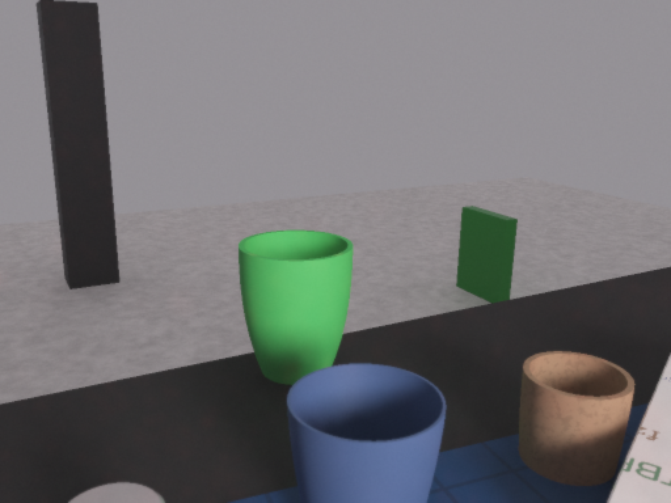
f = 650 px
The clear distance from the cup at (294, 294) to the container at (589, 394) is 95 mm.
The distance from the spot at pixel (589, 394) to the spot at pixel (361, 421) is 106 mm.
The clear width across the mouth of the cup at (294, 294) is 54 mm.
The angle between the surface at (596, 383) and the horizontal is 88 degrees.
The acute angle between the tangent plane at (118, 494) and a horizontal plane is 0 degrees.
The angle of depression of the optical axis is 16 degrees.
